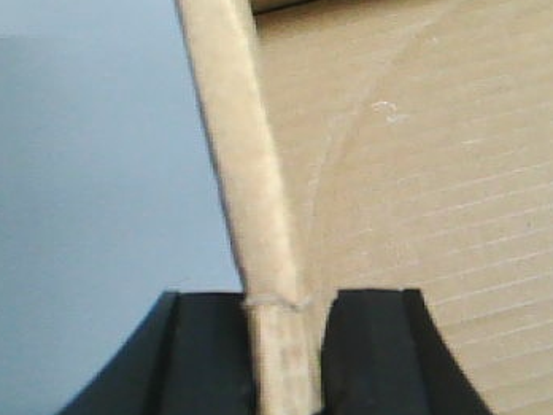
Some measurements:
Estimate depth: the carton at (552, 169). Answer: I'd estimate 305 millimetres.
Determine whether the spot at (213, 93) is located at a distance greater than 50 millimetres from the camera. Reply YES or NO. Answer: YES.
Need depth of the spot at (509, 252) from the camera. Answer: It's roughly 295 millimetres from the lens.
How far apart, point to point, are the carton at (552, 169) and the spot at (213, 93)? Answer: Somewhere around 229 millimetres.
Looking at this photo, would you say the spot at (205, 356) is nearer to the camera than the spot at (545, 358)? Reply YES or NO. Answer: YES.
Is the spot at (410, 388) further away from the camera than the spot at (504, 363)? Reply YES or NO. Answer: NO.
